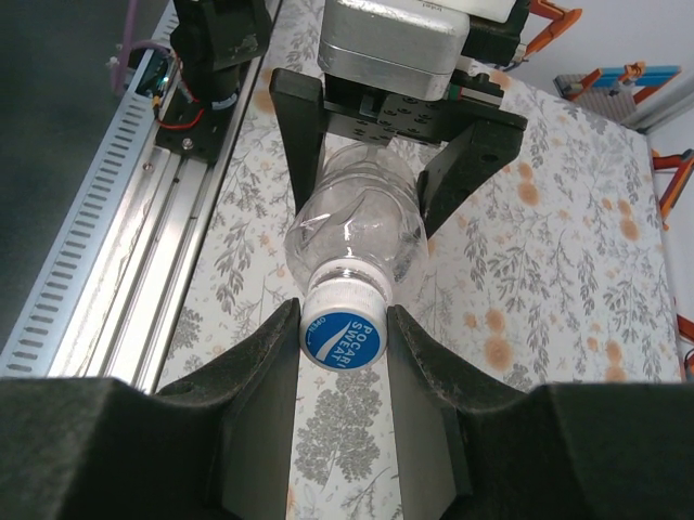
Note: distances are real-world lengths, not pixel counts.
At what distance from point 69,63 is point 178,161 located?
0.549ft

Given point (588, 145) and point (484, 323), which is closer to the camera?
point (484, 323)

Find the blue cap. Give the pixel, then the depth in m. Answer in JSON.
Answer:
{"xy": [342, 337], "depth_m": 0.136}

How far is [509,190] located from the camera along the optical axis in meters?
0.64

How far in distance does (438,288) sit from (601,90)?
0.59 metres

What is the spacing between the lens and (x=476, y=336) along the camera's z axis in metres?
0.54

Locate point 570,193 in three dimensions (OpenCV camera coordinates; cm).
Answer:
(35.8, -10.5, 68.5)

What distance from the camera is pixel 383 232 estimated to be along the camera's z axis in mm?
179

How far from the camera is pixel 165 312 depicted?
42.7cm

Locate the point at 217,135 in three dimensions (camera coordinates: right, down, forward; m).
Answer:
(-0.156, -0.145, 0.504)

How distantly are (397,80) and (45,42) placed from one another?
0.53 m

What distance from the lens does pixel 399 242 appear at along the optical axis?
18.2cm

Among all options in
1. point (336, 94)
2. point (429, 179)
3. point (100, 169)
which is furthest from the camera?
point (100, 169)

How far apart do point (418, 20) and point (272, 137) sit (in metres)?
0.45

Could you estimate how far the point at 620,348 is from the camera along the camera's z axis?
0.61 meters

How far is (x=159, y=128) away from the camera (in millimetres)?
480

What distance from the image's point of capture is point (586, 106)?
0.85 m

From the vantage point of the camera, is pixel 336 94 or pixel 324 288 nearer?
pixel 324 288
